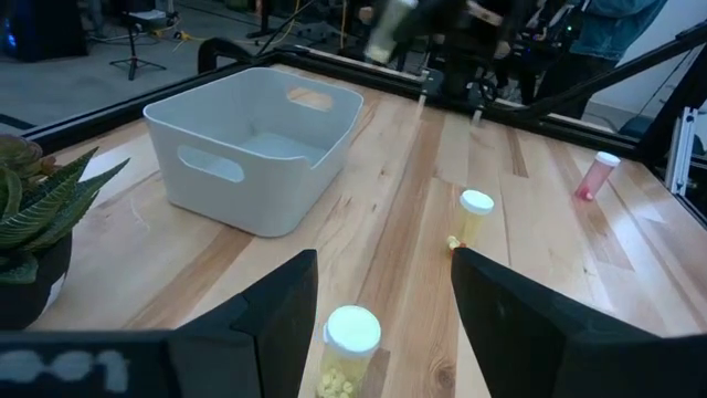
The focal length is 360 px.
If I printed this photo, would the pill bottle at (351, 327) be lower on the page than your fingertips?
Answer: Yes.
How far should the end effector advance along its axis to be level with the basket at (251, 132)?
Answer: 349 mm.
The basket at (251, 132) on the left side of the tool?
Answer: Yes.
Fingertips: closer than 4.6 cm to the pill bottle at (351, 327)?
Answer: No.
